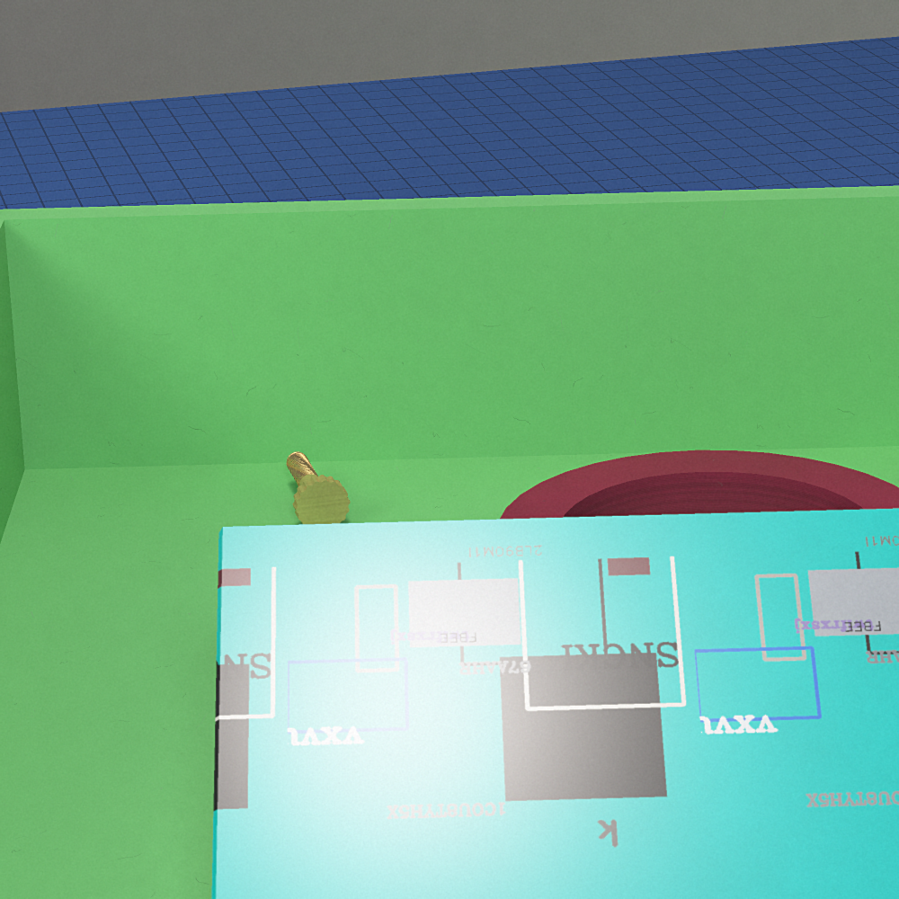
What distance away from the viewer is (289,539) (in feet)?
1.69

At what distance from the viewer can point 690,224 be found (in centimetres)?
75.7

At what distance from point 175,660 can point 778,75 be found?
60.3cm

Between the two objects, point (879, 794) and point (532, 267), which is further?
point (532, 267)

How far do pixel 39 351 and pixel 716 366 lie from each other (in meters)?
0.18

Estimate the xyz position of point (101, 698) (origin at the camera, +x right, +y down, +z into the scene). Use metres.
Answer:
(-0.080, 0.057, 0.645)

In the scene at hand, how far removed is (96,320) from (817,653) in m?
0.32

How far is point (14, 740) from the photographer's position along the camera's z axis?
62.7 cm

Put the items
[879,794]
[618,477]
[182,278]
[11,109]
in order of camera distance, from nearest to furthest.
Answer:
[879,794]
[618,477]
[182,278]
[11,109]

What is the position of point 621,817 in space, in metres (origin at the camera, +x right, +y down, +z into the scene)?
(0.030, 0.063, 0.485)

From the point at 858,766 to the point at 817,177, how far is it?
1.906 feet

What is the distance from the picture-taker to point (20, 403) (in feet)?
2.54

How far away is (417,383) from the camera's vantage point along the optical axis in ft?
2.54

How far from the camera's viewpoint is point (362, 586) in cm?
51.0

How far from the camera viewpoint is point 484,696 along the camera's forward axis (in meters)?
0.50

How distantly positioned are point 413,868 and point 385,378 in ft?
1.00

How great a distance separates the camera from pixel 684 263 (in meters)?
0.76

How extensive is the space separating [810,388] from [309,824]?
12.84 inches

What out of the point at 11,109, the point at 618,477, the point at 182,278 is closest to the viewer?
the point at 618,477

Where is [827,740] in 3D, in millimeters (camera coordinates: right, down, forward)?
(66, 51, 493)

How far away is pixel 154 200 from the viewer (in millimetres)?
1036

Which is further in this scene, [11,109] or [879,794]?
[11,109]
